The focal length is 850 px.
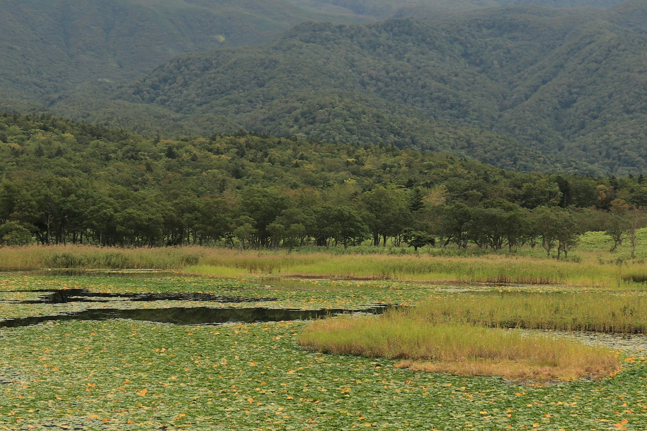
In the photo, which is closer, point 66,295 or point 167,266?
point 66,295

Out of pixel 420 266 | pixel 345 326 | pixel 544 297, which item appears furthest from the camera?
pixel 420 266

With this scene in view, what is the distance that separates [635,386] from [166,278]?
150 feet

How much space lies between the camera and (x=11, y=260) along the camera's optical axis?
67179mm

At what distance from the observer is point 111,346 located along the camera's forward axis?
29.4m

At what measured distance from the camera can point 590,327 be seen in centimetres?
3605

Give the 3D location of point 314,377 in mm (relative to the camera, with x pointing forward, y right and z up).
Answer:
(24110, -250, -4656)

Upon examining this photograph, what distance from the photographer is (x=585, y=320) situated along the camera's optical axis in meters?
36.2

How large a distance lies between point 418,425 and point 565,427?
10.9ft

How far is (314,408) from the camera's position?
20209 mm

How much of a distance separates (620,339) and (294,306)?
17388 mm

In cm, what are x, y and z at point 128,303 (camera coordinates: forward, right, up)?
(4490, -1041, -472)

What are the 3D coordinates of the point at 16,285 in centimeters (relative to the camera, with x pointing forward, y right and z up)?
(5450, -1996, -457)

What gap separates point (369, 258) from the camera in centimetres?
7077

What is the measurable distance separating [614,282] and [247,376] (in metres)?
39.7

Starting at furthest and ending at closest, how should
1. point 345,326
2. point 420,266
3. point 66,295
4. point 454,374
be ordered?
point 420,266
point 66,295
point 345,326
point 454,374

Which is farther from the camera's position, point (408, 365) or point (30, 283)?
point (30, 283)

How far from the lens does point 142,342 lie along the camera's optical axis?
30.4m

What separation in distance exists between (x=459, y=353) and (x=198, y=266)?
46694 mm

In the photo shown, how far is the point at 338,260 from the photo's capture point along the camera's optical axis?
69.1 meters

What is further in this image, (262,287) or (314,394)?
(262,287)

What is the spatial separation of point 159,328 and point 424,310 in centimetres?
1127

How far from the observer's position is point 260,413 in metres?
19.6
